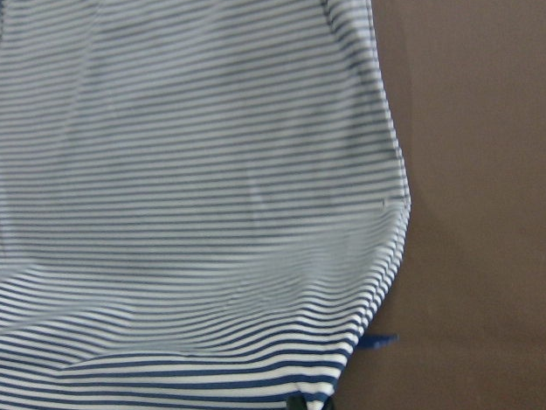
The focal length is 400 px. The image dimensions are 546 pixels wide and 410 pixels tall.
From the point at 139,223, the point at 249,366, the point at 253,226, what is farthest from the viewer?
the point at 139,223

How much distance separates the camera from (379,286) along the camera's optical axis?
0.758ft

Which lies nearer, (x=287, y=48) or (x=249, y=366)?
(x=249, y=366)

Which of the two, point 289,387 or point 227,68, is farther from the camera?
point 227,68

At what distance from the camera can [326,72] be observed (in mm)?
274

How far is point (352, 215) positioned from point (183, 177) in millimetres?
136

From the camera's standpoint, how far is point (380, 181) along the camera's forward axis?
27.0 cm

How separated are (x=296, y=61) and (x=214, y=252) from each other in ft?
0.509

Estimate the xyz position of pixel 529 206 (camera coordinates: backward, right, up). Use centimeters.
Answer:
(-24.4, 15.6, -0.1)

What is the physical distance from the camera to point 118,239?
0.349 meters

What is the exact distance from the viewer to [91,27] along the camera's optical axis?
0.330m

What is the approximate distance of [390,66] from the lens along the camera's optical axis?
0.260m

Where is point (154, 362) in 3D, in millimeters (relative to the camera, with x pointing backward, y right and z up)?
(-231, -68, -90)

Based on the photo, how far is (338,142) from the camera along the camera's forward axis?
0.904 feet

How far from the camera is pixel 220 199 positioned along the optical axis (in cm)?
31.2

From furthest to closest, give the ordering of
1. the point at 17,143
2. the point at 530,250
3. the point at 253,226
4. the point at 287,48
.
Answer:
the point at 17,143 → the point at 253,226 → the point at 287,48 → the point at 530,250

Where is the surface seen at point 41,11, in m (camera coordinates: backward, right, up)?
(-0.346, -0.199, 0.166)

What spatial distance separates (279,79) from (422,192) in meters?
0.125

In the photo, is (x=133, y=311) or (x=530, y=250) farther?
(x=133, y=311)

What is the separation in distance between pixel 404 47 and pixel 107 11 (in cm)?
23.2

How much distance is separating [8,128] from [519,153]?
417 mm

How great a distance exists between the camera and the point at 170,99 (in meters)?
0.315

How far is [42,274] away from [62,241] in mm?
37
